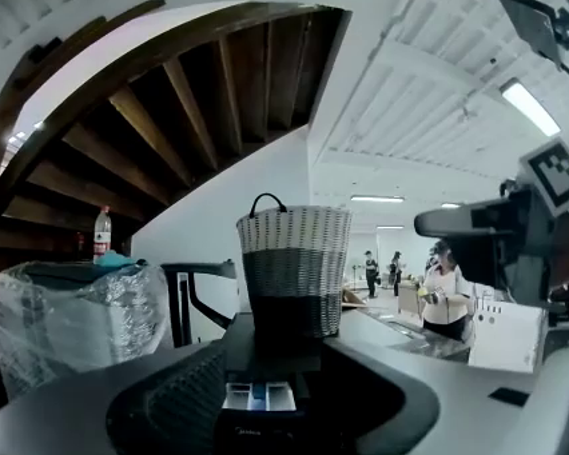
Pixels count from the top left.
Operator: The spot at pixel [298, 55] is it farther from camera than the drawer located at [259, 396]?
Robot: Yes.
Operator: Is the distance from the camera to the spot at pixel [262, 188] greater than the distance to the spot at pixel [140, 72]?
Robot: Yes.
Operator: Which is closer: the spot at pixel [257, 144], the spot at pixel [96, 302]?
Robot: The spot at pixel [96, 302].
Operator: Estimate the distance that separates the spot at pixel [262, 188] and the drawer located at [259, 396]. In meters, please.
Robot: 1.84 metres.
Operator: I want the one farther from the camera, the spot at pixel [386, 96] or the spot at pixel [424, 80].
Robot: The spot at pixel [386, 96].
